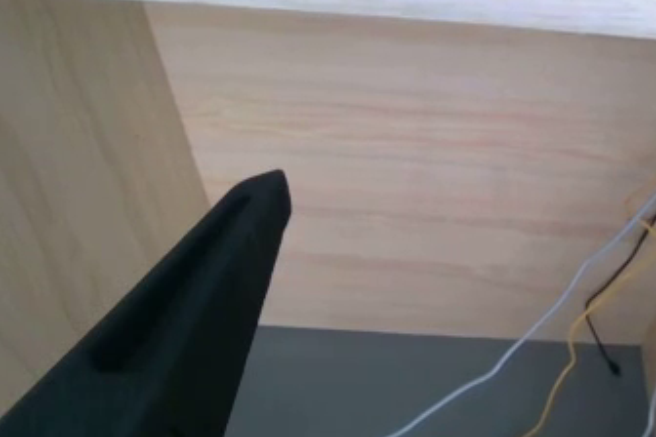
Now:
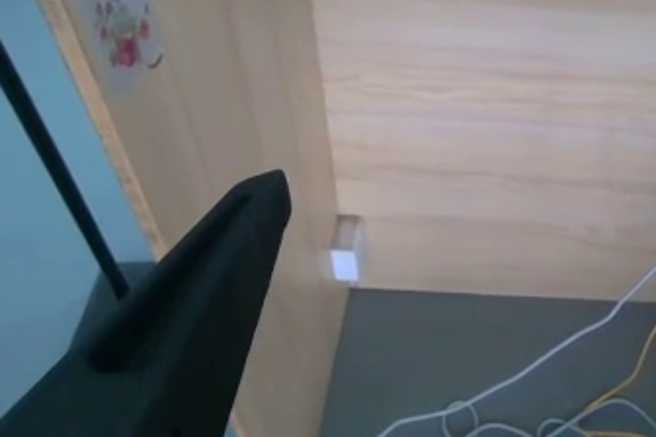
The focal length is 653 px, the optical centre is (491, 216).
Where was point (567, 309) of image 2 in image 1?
[469, 348]
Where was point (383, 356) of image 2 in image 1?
[275, 399]
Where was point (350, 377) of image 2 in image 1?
[236, 423]
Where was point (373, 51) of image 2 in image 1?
[227, 86]
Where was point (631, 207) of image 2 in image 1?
[533, 247]
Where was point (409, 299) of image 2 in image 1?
[310, 337]
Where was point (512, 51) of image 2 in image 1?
[376, 86]
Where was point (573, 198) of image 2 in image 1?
[468, 237]
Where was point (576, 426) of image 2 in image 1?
out of view
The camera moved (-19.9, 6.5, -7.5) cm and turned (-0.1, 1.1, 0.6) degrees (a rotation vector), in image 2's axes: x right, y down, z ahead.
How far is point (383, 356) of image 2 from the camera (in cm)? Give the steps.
Match in image 1: (275, 399)
Lens distortion: small
Without the rotation = (275, 399) rotated by (0.1, -1.1, -0.6) degrees = (263, 401)
Disparity in x = 263 - 383 = -120 px
Pixels from centre = 263 - 491 = -228 px
Depth = (focal length · move right - pixels from centre · move ahead) / disparity = (653 · (-19.9) - (-228) · (-7.5)) / (-120) = (-12994.7 - 1710) / (-120) = -14704.7 / (-120) = 122.5 cm
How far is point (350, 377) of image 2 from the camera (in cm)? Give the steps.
Match in image 1: (236, 423)
Lens distortion: small
Without the rotation = (236, 423) rotated by (0.1, -1.1, -0.6) degrees = (224, 426)
Disparity in x = 224 - 350 = -126 px
Pixels from centre = 224 - 491 = -267 px
Depth = (focal length · move right - pixels from centre · move ahead) / disparity = (653 · (-19.9) - (-267) · (-7.5)) / (-126) = (-12994.7 - 2002.5) / (-126) = -14997.2 / (-126) = 119.0 cm
